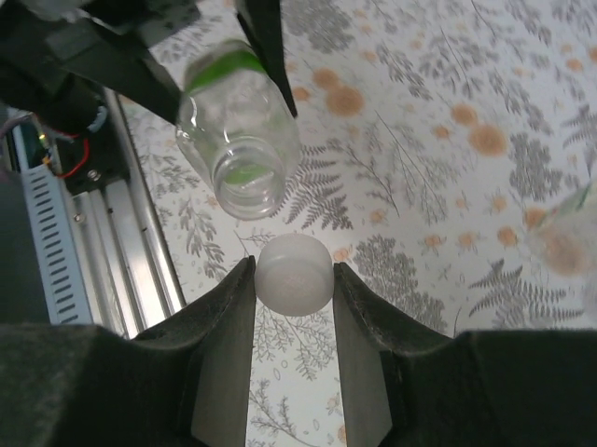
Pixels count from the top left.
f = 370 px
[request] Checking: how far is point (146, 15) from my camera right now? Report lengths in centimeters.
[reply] about 18.0 centimeters
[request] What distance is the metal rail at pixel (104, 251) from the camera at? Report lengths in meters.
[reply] about 0.395 meters
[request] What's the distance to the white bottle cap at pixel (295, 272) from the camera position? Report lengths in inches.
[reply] about 5.4 inches
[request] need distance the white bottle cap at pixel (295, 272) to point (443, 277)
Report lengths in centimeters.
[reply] about 27.7 centimeters
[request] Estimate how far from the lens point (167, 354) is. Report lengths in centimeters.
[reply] about 4.8 centimeters
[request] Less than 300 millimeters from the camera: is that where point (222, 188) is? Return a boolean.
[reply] true
